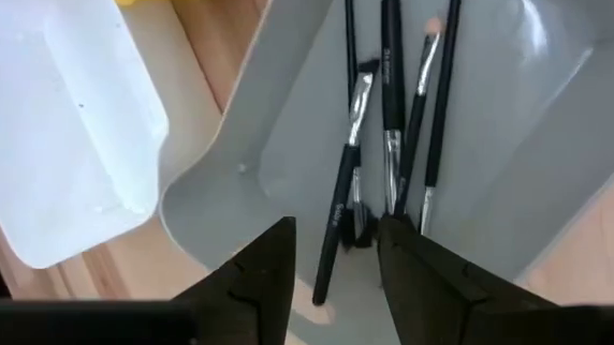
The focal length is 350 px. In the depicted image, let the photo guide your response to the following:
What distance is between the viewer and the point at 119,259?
305mm

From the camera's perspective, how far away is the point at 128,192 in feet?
0.909

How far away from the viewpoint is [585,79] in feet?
0.496

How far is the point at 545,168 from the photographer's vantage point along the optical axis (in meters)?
0.140

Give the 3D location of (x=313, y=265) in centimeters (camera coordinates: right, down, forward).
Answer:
(0.4, 5.2, 19.6)

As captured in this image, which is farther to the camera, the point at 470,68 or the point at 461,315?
the point at 470,68

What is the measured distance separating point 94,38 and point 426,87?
24.3 centimetres

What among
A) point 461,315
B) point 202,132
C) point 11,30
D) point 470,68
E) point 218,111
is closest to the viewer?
point 461,315

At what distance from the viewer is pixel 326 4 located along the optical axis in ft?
0.625

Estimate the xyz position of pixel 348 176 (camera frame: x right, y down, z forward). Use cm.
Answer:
(2.1, 0.2, 18.2)

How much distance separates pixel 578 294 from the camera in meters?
0.183

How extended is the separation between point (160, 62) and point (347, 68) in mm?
105

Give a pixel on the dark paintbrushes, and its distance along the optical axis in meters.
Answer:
[392,117], 0.185 meters

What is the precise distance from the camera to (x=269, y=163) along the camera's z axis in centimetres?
22.8

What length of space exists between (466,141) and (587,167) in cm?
7.4

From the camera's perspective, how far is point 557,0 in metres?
0.158

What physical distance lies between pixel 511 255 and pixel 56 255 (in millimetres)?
248

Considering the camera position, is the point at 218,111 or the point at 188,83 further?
the point at 218,111
